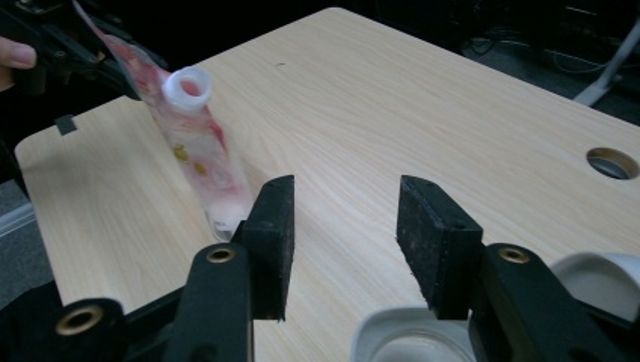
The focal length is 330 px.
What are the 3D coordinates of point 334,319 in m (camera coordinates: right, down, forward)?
(0.012, 0.115, 0.271)

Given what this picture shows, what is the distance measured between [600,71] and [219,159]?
73.71 inches

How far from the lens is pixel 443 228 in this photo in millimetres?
72

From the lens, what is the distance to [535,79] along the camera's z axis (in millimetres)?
1477

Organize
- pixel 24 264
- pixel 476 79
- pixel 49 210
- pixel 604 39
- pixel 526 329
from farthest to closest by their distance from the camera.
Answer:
pixel 604 39 → pixel 24 264 → pixel 476 79 → pixel 49 210 → pixel 526 329

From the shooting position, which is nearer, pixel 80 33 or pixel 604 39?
pixel 80 33

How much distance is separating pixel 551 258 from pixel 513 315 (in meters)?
0.301

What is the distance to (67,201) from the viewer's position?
0.371m

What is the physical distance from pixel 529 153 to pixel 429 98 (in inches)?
5.63

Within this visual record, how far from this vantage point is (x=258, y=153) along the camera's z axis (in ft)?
1.321

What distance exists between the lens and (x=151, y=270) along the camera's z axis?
309mm

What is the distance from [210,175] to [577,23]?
6.386ft

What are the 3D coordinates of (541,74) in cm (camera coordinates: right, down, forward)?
(101.8, -48.7, 149.5)

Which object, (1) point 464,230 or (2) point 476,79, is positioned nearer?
(1) point 464,230

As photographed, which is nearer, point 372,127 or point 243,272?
point 243,272

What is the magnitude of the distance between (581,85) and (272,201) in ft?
5.947

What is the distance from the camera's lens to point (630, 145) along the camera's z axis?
1.226 feet

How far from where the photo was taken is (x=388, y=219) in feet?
1.084

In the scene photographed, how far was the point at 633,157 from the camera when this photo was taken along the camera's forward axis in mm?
362

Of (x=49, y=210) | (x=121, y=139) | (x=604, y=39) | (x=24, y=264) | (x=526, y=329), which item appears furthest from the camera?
(x=604, y=39)

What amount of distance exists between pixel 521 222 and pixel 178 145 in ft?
1.029

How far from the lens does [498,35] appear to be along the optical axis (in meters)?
1.676

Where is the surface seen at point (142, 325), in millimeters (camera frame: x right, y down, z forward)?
(-34, 28, 63)
